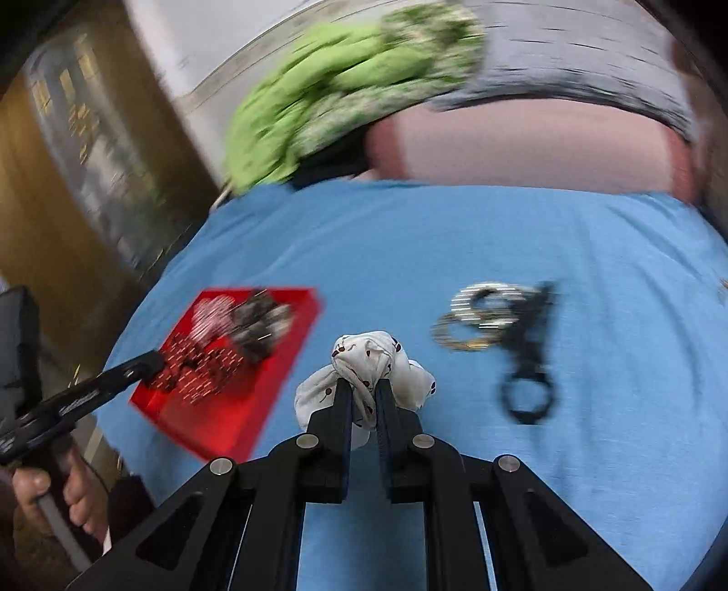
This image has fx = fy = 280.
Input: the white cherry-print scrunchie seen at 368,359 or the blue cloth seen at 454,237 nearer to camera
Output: white cherry-print scrunchie
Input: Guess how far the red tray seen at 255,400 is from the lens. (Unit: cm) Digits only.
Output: 24.8
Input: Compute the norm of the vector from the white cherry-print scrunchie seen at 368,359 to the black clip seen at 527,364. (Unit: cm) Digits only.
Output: 18.5
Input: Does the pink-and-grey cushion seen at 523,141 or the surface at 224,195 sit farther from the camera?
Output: surface at 224,195
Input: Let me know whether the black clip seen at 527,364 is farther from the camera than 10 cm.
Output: Yep.
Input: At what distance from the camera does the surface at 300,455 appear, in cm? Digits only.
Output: 6.7
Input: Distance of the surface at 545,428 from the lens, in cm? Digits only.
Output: 17.8
